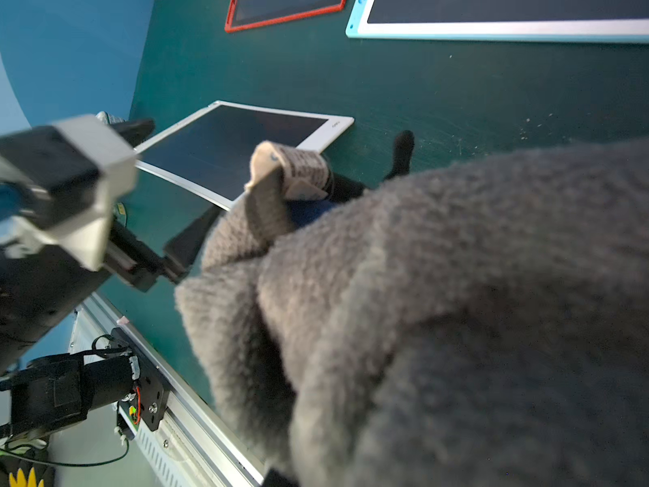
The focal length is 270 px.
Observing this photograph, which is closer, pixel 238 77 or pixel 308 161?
pixel 308 161

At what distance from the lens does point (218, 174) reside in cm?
24.5

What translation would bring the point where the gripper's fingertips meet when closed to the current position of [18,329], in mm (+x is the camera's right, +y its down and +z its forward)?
(-188, 3, 75)

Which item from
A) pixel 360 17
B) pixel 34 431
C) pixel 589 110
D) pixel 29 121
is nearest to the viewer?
pixel 589 110

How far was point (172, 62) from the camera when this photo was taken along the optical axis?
1.675ft

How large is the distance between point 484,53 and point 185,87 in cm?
47.2

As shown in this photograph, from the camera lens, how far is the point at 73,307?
19.9 centimetres

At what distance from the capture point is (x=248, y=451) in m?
0.064

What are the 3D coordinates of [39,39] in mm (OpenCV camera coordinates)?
(-514, -342, 484)

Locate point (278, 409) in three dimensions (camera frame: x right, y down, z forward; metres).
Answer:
(-0.010, 0.035, 0.064)

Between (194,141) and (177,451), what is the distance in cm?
39.4

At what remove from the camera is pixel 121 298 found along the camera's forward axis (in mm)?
544

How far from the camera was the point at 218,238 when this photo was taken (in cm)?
7.9

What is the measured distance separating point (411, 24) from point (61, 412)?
602mm

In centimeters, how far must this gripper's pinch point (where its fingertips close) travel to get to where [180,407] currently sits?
41.5

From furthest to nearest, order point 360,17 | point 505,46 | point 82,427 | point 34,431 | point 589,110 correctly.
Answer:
point 82,427 > point 34,431 > point 360,17 > point 505,46 > point 589,110

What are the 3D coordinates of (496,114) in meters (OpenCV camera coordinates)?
(0.139, -0.098, 0.212)

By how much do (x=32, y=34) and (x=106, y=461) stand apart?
28.16 inches

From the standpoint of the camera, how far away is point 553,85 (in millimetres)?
193

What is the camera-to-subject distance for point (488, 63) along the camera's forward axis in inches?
8.56

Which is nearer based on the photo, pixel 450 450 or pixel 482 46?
pixel 450 450

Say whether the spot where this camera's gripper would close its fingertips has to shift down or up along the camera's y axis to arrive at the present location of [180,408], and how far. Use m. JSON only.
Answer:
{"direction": "down", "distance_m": 0.174}

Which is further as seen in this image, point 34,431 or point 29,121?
point 29,121

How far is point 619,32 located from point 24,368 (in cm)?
67.3

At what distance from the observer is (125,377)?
0.445 m

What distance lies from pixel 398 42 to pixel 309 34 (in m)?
0.124

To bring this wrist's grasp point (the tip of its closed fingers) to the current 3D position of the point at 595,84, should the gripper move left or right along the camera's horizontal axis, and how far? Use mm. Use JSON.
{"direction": "right", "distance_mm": 187}
